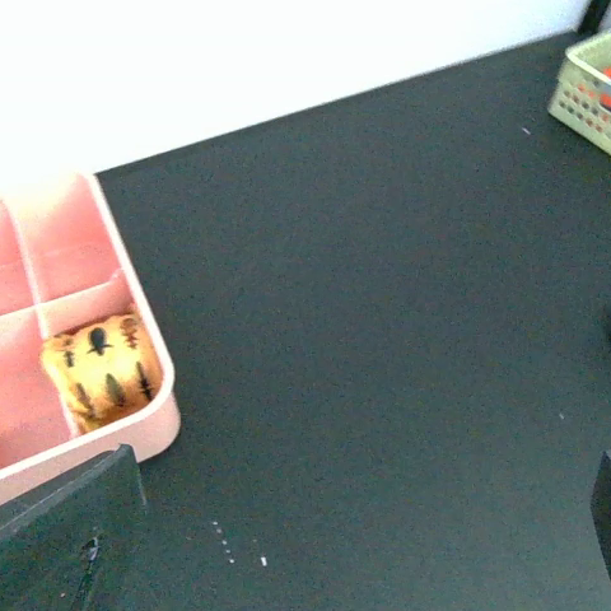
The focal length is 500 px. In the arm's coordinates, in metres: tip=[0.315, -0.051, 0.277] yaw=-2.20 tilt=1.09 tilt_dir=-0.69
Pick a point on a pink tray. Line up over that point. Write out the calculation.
Pink tray: pixel (8, 318)
Going straight down, the gripper lands: below the image
Offset right in the image: about -0.227 m
Offset up in the image: about 0.162 m
Image right, in the arm's axes = (cos(yaw), sin(yaw)) = (cos(-2.20), sin(-2.20)) = (-0.589, -0.808)
Image up, in the arm's axes = (-sin(yaw), cos(yaw)) = (0.808, -0.589)
Move = offset right * image right + offset up * image up = -0.227 * (-0.589, -0.808) + 0.162 * (0.808, -0.589) = (0.265, 0.088) m
New position = tip + move = (0.315, -0.051) + (0.265, 0.088) = (0.580, 0.037) m
Length of the move = sqrt(0.265^2 + 0.088^2) = 0.279 m
Already lined up (within 0.02 m)? 0.279 >= 0.02, so no
